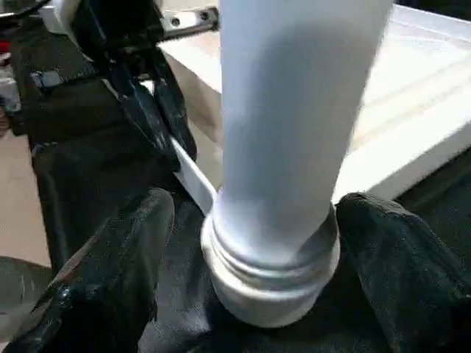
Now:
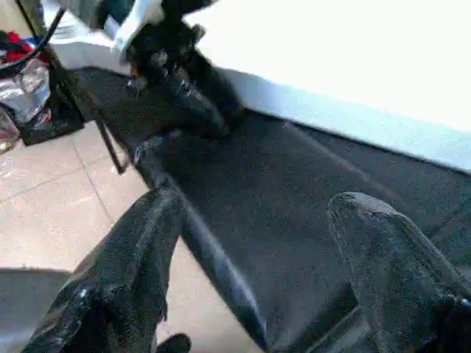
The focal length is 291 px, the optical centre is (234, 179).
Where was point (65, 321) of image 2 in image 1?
on the gripper
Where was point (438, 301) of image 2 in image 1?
on the gripper
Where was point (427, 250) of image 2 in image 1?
on the gripper
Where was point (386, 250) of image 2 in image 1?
on the gripper
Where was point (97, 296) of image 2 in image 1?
on the gripper
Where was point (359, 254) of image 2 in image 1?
on the gripper
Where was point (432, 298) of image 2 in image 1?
on the gripper
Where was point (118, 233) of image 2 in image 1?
on the gripper
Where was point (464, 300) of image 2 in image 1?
on the gripper
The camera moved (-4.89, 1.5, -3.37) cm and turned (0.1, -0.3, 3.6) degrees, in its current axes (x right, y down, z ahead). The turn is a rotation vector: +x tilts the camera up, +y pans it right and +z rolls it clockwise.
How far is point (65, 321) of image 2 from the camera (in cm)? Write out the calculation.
In image 1: it moves with the camera, so can't triangulate
Estimated depth ≈ 5.4 cm
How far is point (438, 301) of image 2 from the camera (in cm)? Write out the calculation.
In image 1: it moves with the camera, so can't triangulate
Estimated depth ≈ 5.6 cm
